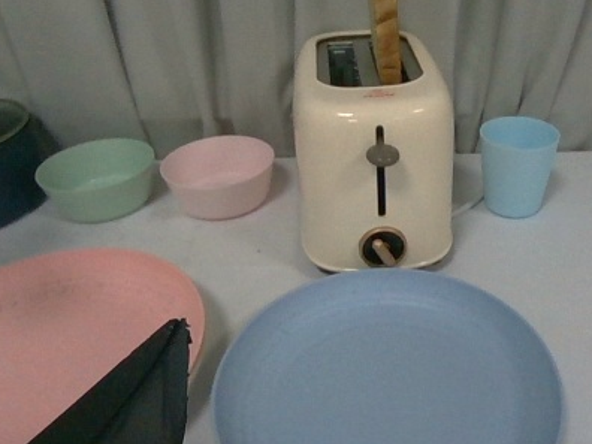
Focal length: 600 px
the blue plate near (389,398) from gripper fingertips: 31.9 centimeters
